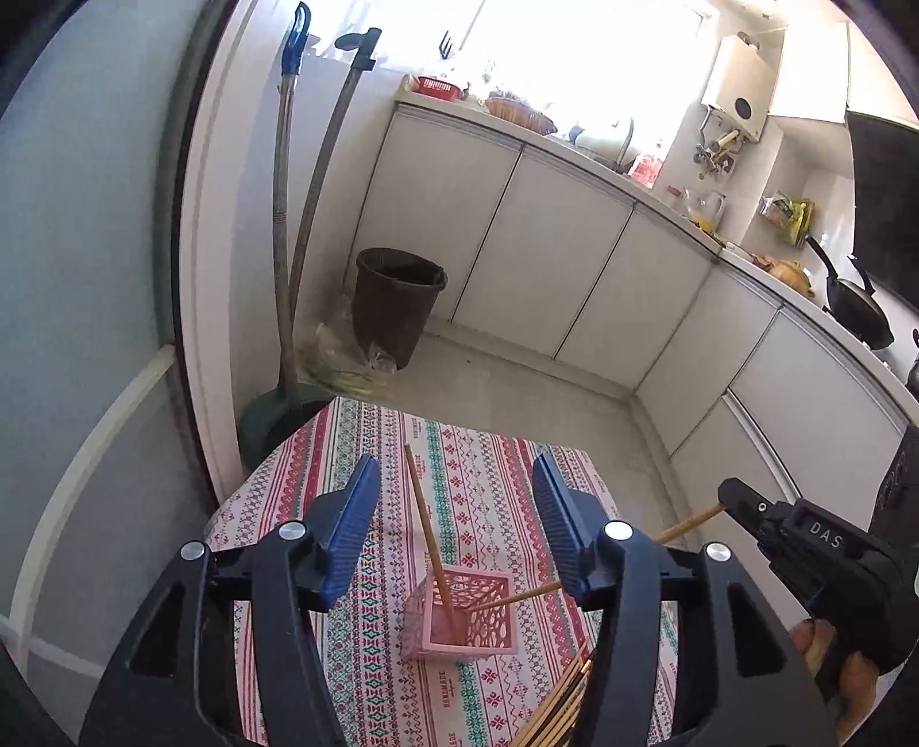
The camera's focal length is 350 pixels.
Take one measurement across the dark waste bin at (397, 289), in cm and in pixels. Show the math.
True size: about 20.9 cm
Opposite edges: (356, 289), (426, 320)
Size in the image = sqrt((426 - 356)^2 + (320 - 289)^2) = 77 px
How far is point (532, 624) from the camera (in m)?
0.322
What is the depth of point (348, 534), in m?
0.085
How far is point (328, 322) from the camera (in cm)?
100.8
